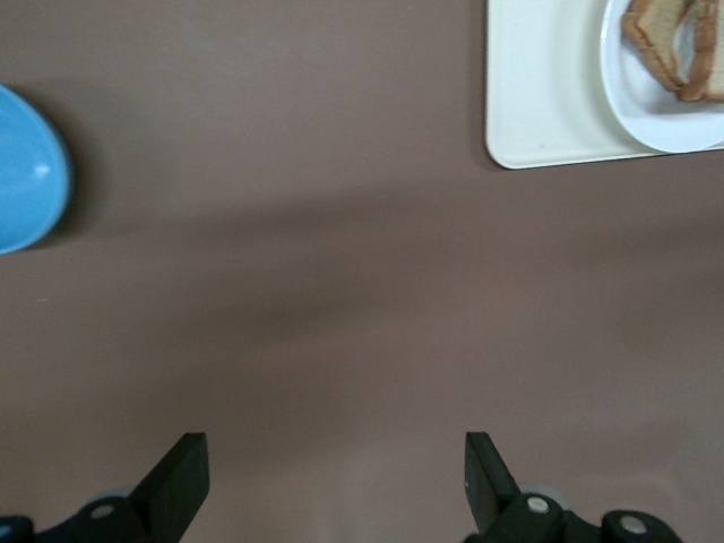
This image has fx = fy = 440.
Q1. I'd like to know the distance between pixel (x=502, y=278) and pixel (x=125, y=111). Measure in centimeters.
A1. ~40.6 centimeters

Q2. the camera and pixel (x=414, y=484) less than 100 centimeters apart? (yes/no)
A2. yes

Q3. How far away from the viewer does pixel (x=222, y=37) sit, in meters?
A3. ~0.367 meters

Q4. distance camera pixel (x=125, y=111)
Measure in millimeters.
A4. ~370 millimeters

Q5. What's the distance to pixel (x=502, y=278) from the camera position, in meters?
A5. ~0.493 meters

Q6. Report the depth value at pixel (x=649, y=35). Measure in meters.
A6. ~0.408 meters

